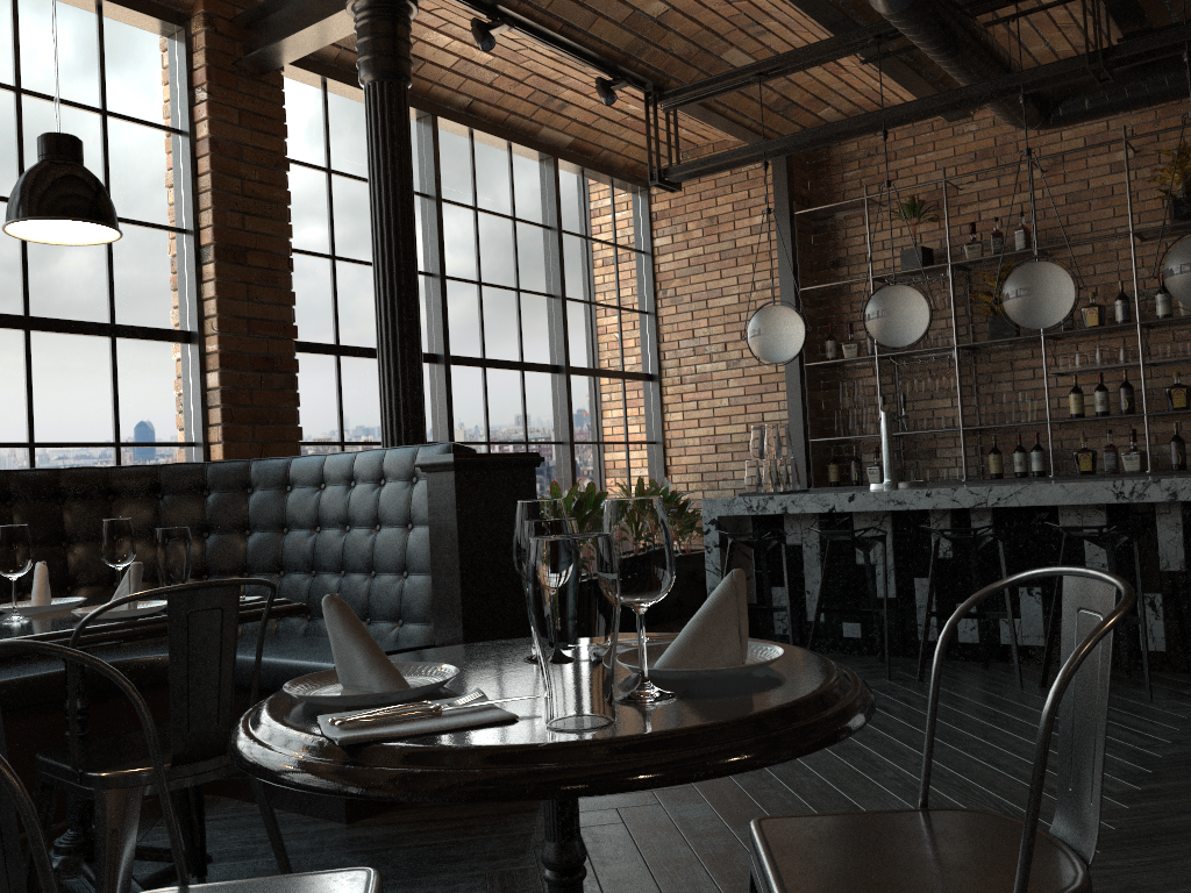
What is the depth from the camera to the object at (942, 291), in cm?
720.0
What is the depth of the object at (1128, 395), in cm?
659.3
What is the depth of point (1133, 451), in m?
6.49
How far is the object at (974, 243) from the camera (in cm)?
716.0
